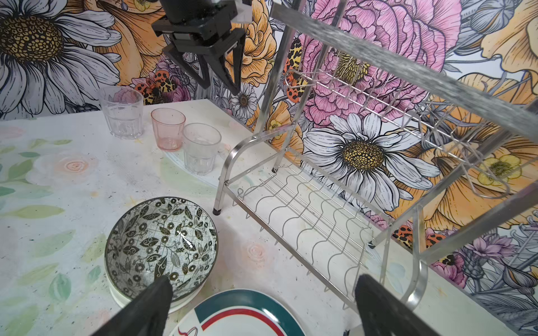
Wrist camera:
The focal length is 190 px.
The horizontal and vertical correction to target the teal-rimmed plate seen at (238, 312) is 3.3 cm to the left and 18.8 cm down.
The left-right offset of the translucent pinkish cup seen at (163, 127) with respect to the end effector is 22.1 cm to the left.
Measured left/right from the fingertips, the leaf-patterned bowl seen at (163, 240) sits 13.8 cm to the left.
The sideways correction needed to align the end effector with the dish rack seen at (322, 229) is 14.7 cm to the right.
From the look of it, the translucent pinkish cup seen at (163, 127) is 42.4 cm from the camera.
